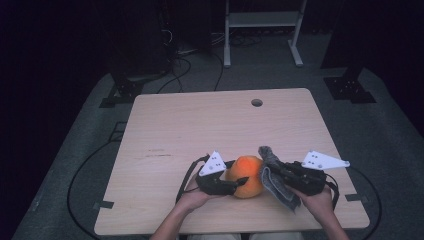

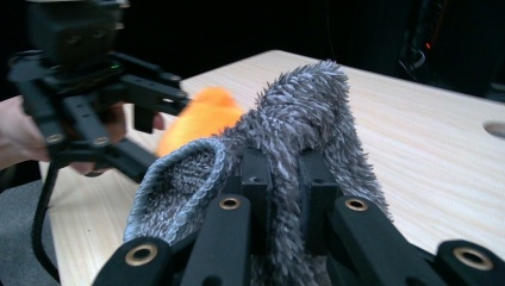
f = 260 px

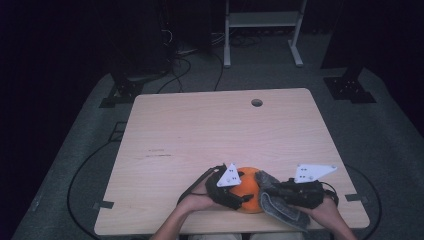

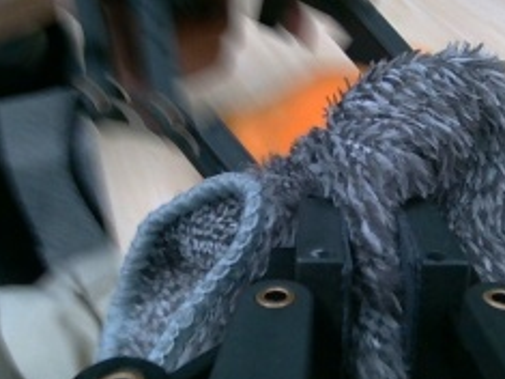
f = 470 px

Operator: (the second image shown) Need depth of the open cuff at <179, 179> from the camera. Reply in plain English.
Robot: Roughly 9.4 centimetres from the viewpoint.
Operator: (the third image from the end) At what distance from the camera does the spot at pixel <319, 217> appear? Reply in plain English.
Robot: It's 7.3 centimetres away.
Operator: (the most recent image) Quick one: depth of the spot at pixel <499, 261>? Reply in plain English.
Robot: Approximately 9.5 centimetres.
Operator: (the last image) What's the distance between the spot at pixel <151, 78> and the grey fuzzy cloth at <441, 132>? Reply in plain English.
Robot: Straight line: 9.4 centimetres.
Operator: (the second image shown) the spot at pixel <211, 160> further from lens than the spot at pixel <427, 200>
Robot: No.
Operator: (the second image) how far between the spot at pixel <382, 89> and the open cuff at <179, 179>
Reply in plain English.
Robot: Roughly 49.1 centimetres.
